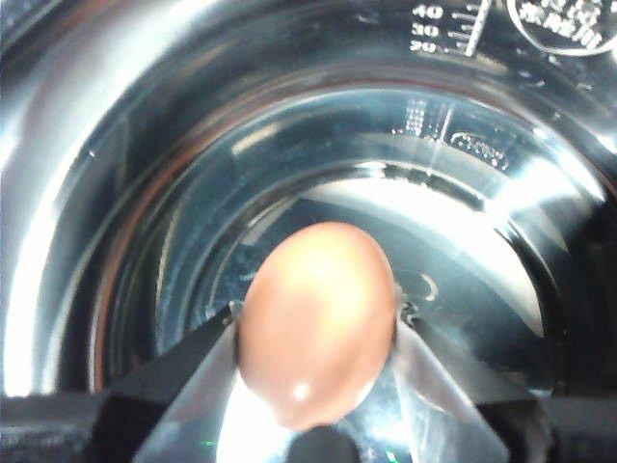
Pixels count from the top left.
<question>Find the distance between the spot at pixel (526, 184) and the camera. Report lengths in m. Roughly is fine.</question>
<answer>0.16 m</answer>
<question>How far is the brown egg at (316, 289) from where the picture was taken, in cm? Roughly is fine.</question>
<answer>11 cm</answer>
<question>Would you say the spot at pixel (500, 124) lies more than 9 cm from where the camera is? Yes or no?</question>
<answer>yes</answer>
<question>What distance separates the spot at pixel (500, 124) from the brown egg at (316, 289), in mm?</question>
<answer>86 mm</answer>
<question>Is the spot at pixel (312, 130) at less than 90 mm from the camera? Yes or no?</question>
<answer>no</answer>
